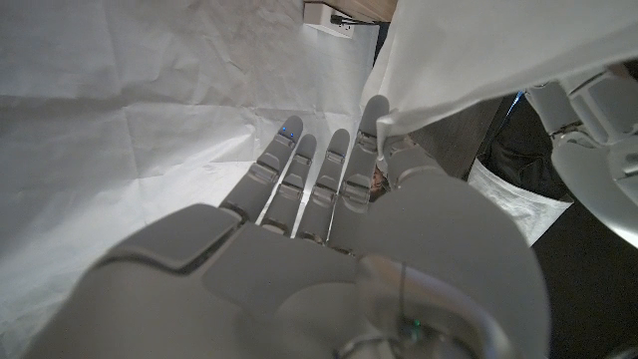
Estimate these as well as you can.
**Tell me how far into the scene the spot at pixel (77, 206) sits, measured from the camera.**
Its depth is about 14.7 inches.

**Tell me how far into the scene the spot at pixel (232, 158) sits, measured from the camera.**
Its depth is about 21.0 inches.

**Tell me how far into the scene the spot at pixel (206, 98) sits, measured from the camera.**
Its depth is about 17.7 inches.

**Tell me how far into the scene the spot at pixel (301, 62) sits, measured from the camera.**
Its depth is about 24.4 inches.

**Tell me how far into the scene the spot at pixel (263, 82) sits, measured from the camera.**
Its depth is about 21.0 inches.

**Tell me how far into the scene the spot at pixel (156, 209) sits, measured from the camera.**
Its depth is about 19.2 inches.

